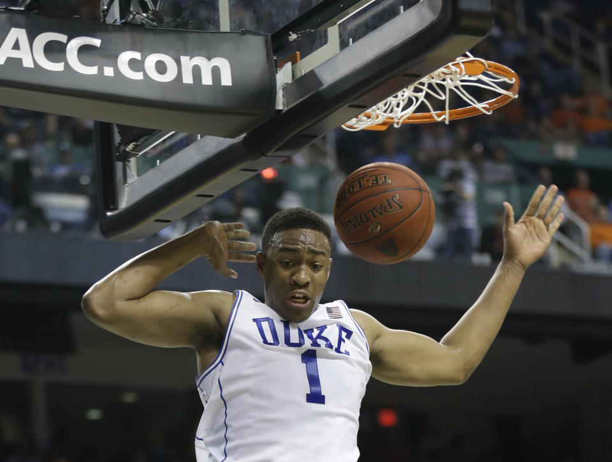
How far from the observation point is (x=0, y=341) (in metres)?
17.3

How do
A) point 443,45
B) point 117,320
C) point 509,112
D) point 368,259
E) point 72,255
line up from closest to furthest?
point 443,45 → point 117,320 → point 368,259 → point 72,255 → point 509,112

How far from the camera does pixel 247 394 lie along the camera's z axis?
5133mm

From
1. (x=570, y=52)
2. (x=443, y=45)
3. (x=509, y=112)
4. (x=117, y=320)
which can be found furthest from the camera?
(x=570, y=52)

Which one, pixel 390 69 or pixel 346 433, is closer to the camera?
pixel 390 69

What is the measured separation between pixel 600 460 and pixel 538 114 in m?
4.74

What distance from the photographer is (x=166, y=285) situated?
15242 mm

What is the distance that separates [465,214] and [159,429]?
8.30 metres

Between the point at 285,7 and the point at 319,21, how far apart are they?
0.71ft

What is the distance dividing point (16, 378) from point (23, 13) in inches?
664

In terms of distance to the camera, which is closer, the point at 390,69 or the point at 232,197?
the point at 390,69

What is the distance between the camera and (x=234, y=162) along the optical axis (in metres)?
5.07

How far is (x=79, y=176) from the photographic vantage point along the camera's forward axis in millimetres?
14945

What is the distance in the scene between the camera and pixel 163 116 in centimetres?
468

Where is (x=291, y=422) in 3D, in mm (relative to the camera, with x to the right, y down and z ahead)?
(-38, 512, 5074)

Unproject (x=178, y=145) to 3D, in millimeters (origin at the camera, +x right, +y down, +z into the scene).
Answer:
(-367, -247, 5496)

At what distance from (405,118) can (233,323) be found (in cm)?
167

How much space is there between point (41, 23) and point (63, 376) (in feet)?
57.5

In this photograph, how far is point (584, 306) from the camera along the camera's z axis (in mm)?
17469

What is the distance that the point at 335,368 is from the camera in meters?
5.33

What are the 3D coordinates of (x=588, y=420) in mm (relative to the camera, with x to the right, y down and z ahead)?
(3679, 2472, 24750)

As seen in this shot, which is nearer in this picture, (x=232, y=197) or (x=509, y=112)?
(x=232, y=197)

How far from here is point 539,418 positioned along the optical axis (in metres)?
26.7
